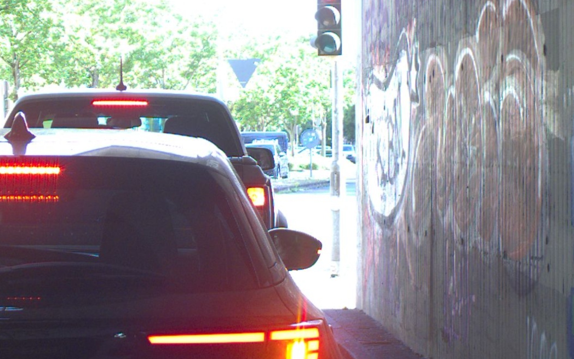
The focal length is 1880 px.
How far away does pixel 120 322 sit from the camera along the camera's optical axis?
14.4ft

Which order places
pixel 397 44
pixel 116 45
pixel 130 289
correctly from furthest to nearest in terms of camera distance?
pixel 116 45 > pixel 397 44 > pixel 130 289

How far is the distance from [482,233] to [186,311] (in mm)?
6527

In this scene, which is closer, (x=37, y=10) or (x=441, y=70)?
(x=441, y=70)

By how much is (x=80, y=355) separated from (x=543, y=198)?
17.2 ft

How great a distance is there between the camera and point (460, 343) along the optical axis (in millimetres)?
11502

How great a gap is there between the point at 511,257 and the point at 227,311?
18.5 ft

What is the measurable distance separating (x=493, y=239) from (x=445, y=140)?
1746 millimetres

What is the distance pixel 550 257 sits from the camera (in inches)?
354

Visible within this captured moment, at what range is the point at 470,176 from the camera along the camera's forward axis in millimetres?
11242

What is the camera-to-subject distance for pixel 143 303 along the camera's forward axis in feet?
14.5

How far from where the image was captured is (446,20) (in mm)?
12002

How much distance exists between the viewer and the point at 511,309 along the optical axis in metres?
9.94

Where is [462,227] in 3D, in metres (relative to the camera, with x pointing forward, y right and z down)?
(11.40, 1.06, 0.29)

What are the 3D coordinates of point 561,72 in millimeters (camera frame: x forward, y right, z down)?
(8685, 1257, -490)

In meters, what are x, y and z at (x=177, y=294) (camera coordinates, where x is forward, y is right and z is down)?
(4.39, -0.26, 0.27)

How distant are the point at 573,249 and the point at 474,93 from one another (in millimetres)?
2732

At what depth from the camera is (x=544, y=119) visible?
909 centimetres

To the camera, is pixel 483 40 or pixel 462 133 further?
pixel 462 133

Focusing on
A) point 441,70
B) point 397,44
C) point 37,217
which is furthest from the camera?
point 397,44

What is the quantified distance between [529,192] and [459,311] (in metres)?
2.23

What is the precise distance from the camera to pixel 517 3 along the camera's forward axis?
31.8 ft

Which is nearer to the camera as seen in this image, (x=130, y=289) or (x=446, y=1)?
(x=130, y=289)
